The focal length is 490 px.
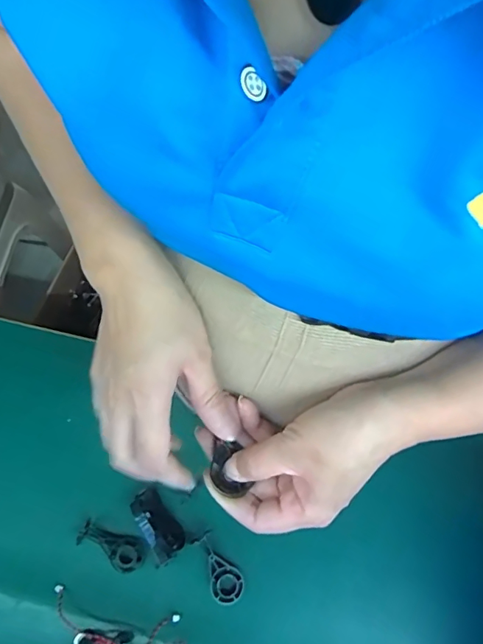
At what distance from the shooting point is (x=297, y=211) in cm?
16.7

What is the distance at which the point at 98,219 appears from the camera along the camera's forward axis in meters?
0.281

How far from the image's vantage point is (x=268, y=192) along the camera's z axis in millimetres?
163

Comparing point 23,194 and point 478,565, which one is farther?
point 23,194

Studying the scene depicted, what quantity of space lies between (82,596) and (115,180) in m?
0.390

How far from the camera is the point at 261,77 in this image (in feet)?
0.477

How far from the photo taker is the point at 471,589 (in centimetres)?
44.0

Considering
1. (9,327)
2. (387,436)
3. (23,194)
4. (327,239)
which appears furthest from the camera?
(23,194)

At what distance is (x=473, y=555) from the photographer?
45.4 centimetres

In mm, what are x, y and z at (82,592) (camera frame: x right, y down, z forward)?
(-141, 239, 432)

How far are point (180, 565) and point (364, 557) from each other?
17.0cm

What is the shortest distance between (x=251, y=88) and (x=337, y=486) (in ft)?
0.688

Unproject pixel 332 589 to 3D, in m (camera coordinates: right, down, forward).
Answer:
(0.082, 0.242, 0.441)

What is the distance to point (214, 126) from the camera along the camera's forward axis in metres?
0.161

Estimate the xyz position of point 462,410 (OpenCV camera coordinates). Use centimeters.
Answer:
(12.1, 4.9, 26.7)

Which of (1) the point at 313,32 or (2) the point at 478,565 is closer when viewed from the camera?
(1) the point at 313,32

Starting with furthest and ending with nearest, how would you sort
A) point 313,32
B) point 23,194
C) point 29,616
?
point 23,194, point 29,616, point 313,32

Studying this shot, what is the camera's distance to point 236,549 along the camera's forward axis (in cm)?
44.3

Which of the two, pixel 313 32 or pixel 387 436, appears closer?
pixel 313 32

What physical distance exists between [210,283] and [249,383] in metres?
0.068

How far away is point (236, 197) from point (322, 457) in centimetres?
16.1

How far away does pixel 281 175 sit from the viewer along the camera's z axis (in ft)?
0.514

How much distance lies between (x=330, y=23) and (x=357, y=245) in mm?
68
